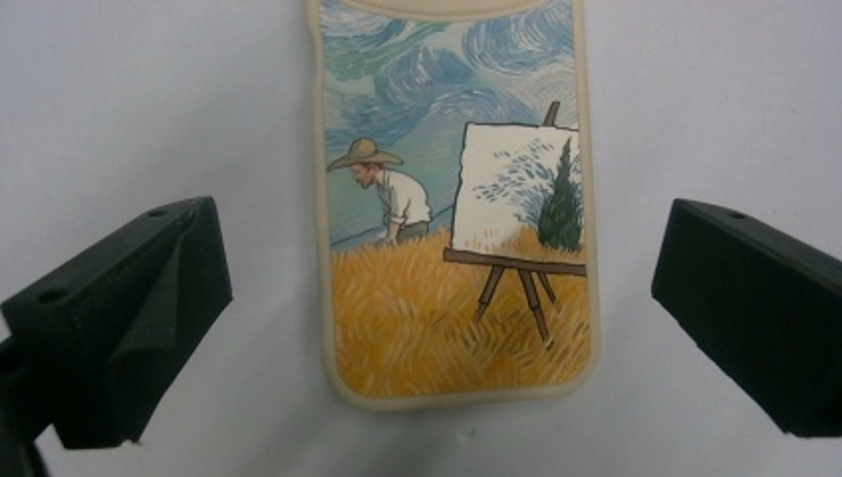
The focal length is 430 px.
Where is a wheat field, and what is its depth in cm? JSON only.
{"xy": [416, 350], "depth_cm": 11.8}
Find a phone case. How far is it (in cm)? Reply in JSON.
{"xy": [453, 191], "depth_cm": 11.9}
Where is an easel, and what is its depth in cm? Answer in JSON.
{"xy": [527, 267], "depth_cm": 12.1}
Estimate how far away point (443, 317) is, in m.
0.119
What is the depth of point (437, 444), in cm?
13.0
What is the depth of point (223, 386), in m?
0.126
